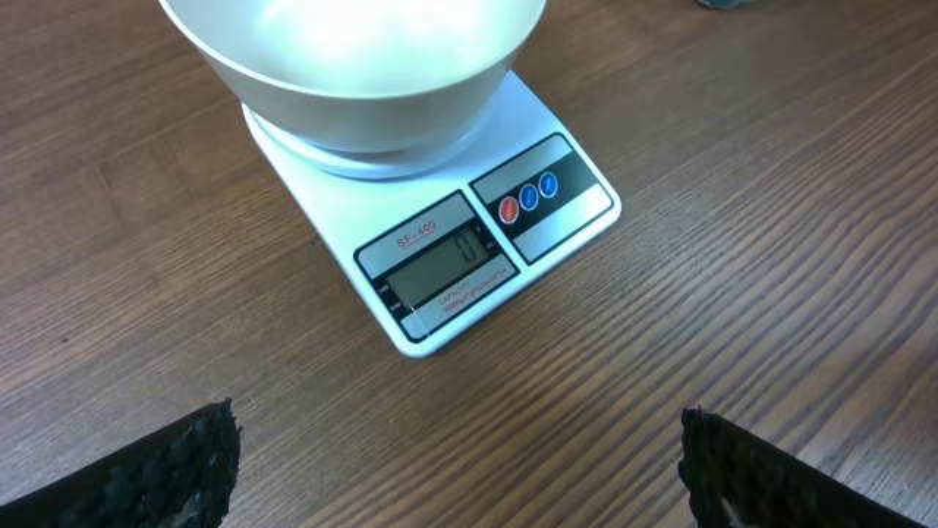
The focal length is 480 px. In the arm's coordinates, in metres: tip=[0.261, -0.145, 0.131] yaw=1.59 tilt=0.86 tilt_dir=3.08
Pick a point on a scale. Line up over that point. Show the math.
Scale: pixel (500, 198)
Spot straight below the gripper: (439, 451)
Error right in the image ≈ 0.027 m
Error up in the image ≈ 0.127 m
Image right, in the arm's axes = (cos(yaw), sin(yaw)) = (cos(1.59), sin(1.59)) = (-0.019, 1.000)
Image up, in the arm's axes = (-sin(yaw), cos(yaw)) = (-1.000, -0.019)
Move = error right · image right + error up · image up = 0.027 · (-0.019, 1.000) + 0.127 · (-1.000, -0.019) = (-0.128, 0.025) m
Goal = tip + move = (0.261, -0.145) + (-0.128, 0.025) = (0.133, -0.120) m
Distance to move = √((-0.128)² + 0.025²) = 0.130 m
Lined up to begin with (within 0.02 m)? 0.130 ≥ 0.02, so no
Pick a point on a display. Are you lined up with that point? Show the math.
Display: pixel (458, 254)
Spot straight below the gripper: (439, 451)
Error right in the image ≈ 0.005 m
Error up in the image ≈ 0.094 m
Image right, in the arm's axes = (cos(yaw), sin(yaw)) = (cos(1.59), sin(1.59)) = (-0.019, 1.000)
Image up, in the arm's axes = (-sin(yaw), cos(yaw)) = (-1.000, -0.019)
Move = error right · image right + error up · image up = 0.005 · (-0.019, 1.000) + 0.094 · (-1.000, -0.019) = (-0.094, 0.003) m
Goal = tip + move = (0.261, -0.145) + (-0.094, 0.003) = (0.167, -0.142) m
Distance to move = √((-0.094)² + 0.003²) = 0.094 m
Lined up (within 0.02 m)? 0.094 ≥ 0.02, so no
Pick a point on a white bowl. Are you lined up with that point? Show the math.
White bowl: pixel (370, 74)
Spot straight below the gripper: (439, 451)
Error right in the image ≈ -0.047 m
Error up in the image ≈ 0.189 m
Image right, in the arm's axes = (cos(yaw), sin(yaw)) = (cos(1.59), sin(1.59)) = (-0.019, 1.000)
Image up, in the arm's axes = (-sin(yaw), cos(yaw)) = (-1.000, -0.019)
Move = error right · image right + error up · image up = -0.047 · (-0.019, 1.000) + 0.189 · (-1.000, -0.019) = (-0.188, -0.051) m
Goal = tip + move = (0.261, -0.145) + (-0.188, -0.051) = (0.073, -0.196) m
Distance to move = √((-0.188)² + (-0.051)²) = 0.195 m
Lined up (within 0.02 m)? 0.195 ≥ 0.02, so no
